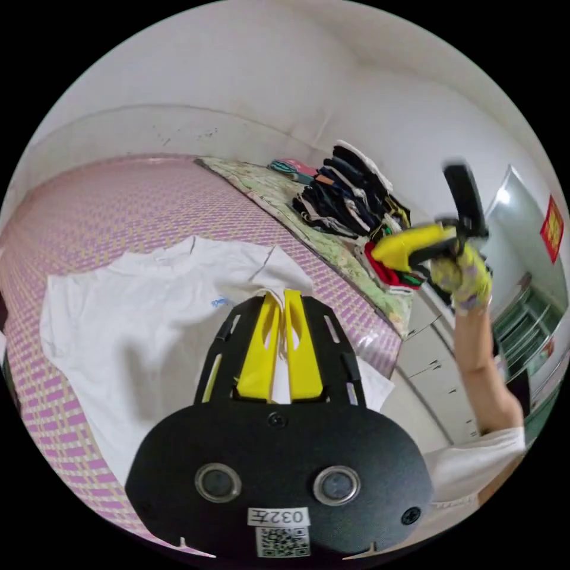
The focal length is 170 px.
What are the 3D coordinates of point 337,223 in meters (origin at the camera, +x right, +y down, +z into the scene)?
(0.314, -0.413, 0.963)

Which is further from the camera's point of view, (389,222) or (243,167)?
(243,167)

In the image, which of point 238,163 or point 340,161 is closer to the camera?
point 340,161

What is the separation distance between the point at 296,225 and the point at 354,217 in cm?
40.7

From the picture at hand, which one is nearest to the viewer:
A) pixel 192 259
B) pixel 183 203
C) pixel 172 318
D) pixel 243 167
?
pixel 172 318

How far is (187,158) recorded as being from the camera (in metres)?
1.249

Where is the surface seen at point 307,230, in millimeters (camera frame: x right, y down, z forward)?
(120, -346, 924)

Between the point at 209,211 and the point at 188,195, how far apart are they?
0.769 ft

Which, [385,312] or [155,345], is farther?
[385,312]

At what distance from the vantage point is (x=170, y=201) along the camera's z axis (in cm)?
66.0

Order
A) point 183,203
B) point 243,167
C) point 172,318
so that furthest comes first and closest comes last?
point 243,167, point 183,203, point 172,318

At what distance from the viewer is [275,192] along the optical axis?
1.182 metres

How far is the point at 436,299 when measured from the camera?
140.4 centimetres

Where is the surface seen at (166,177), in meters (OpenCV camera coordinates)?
(-0.858, -0.803, 0.838)

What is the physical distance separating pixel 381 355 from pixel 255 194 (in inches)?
46.14

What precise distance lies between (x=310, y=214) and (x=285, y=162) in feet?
5.029

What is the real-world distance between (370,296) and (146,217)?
3.548 ft

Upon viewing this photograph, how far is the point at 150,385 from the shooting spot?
227mm

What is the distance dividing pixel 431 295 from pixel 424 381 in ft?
3.618

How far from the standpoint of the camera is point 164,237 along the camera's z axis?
0.495 meters

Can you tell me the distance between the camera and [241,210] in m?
0.872

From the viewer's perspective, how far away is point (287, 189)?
4.643ft

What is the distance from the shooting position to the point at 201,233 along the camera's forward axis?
592 millimetres
